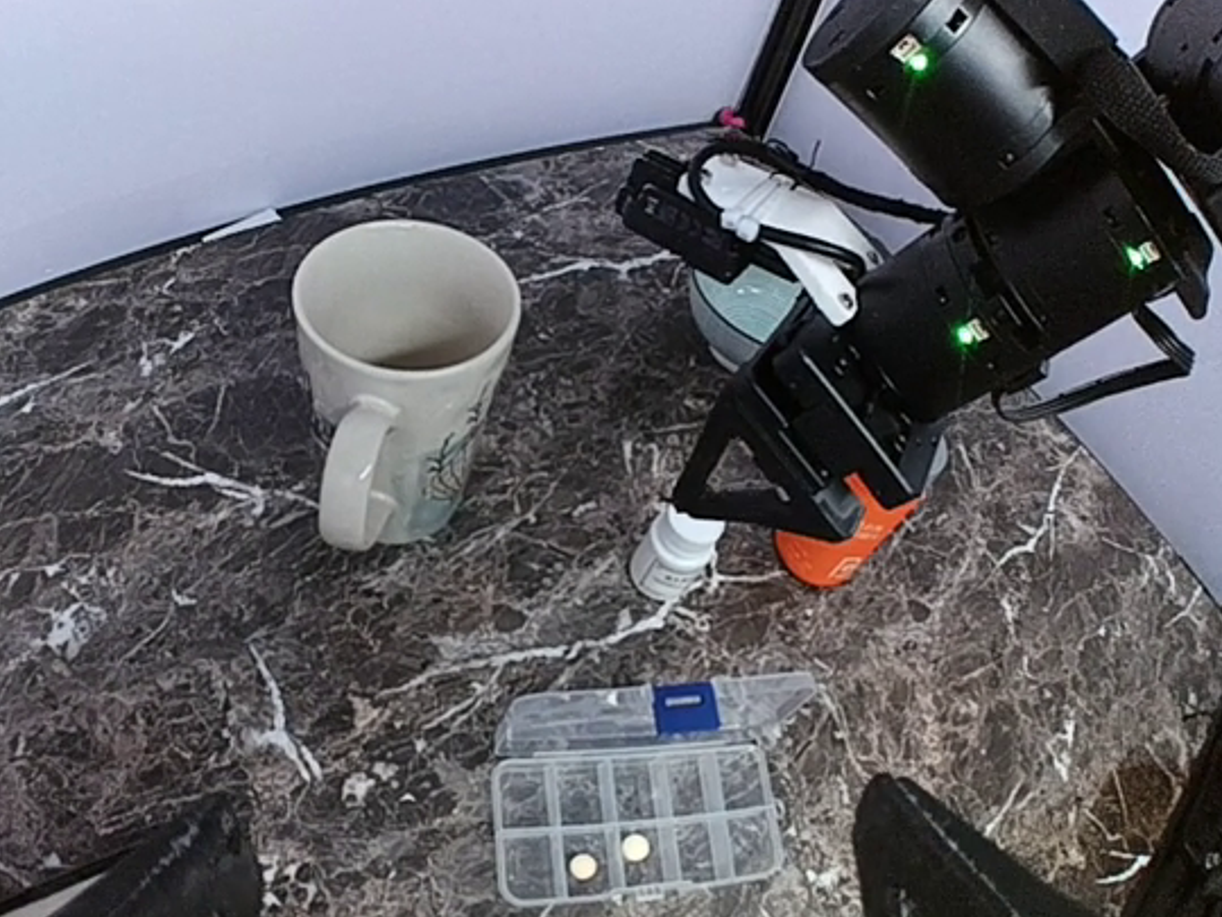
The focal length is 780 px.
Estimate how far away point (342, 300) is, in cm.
32.6
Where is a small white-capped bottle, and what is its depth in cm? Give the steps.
Location: (675, 553)
Edge pixels: (645, 537), (704, 570)
Size in the image = √((704 - 645)² + (570 - 537)²) = 68 px
Real size ≈ 3.3 cm
Distance from the camera = focal length · real size / size in the image = 780 · 3.3 / 68 = 37.9 cm
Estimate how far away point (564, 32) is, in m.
0.593
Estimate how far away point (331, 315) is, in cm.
32.0
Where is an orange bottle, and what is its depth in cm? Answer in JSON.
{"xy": [824, 564], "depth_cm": 40.0}
